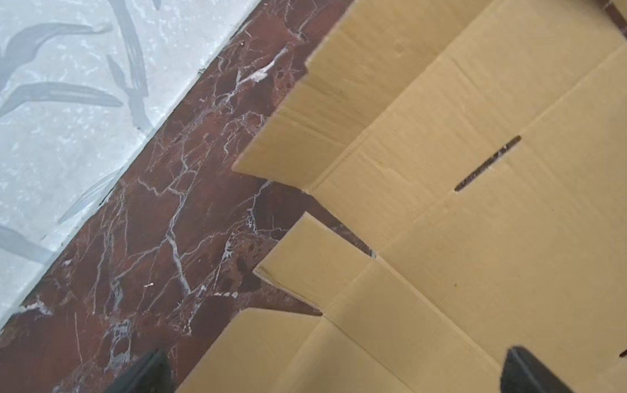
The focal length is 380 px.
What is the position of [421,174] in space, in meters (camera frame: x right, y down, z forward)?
(0.055, -0.011, 0.188)

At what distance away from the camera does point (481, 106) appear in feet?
0.54

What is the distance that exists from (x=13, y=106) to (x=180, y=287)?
278 mm

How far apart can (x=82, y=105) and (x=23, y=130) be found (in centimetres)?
6.8

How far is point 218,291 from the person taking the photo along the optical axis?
1.325 feet

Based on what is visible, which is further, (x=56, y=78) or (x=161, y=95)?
(x=161, y=95)

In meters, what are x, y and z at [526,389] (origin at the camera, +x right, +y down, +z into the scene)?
(0.047, 0.039, 0.084)

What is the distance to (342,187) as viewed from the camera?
19.4 cm

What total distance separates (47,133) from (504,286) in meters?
0.53

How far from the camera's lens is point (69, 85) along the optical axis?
18.97 inches

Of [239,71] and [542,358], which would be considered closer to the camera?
[542,358]

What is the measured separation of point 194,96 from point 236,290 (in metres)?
0.29

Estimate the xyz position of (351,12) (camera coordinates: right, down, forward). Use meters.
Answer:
(0.013, -0.059, 0.123)

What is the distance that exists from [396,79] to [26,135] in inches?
19.41

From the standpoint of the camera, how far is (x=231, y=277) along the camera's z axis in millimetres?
405

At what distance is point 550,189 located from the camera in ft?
0.60

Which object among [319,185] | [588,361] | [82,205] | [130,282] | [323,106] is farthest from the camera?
[82,205]

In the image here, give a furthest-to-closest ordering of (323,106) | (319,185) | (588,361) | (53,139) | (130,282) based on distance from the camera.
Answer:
(53,139) > (130,282) > (588,361) > (319,185) > (323,106)

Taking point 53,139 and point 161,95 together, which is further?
point 161,95

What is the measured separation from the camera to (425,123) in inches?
6.78

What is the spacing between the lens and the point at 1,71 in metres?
0.43

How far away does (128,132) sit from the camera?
1.836 feet

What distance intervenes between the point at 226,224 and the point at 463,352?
278mm
